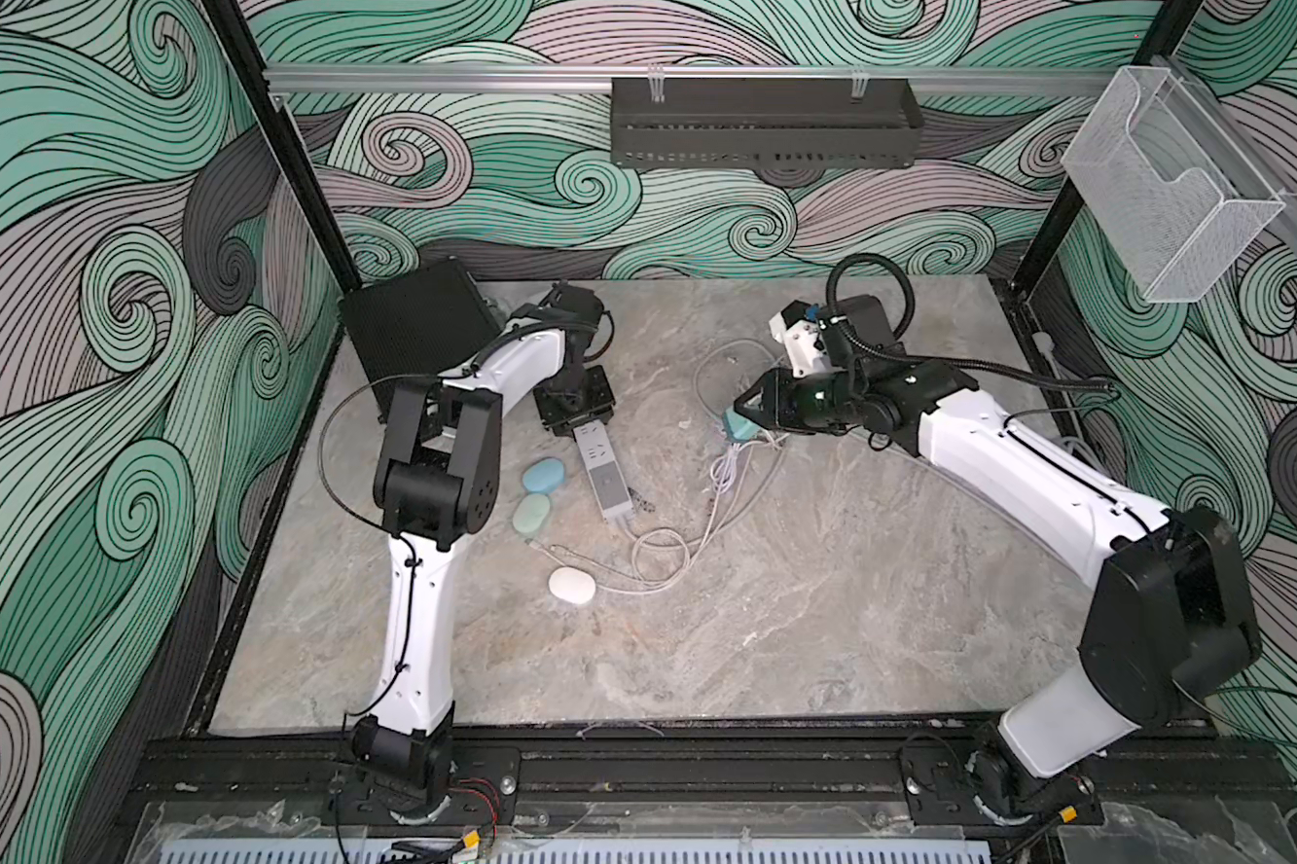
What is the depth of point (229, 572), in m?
0.927
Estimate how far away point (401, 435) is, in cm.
61.0
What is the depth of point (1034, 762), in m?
0.619
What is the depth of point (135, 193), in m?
0.764
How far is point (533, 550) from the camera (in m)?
0.919
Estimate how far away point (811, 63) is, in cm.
96.9
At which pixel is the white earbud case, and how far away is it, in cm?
(572, 584), 87.8 cm
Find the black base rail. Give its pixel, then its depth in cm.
(528, 774), 76.4 cm
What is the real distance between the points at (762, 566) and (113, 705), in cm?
72.2
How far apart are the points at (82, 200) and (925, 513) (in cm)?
103.9
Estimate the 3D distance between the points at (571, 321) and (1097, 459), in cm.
81.8
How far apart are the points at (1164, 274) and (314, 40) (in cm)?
109.4
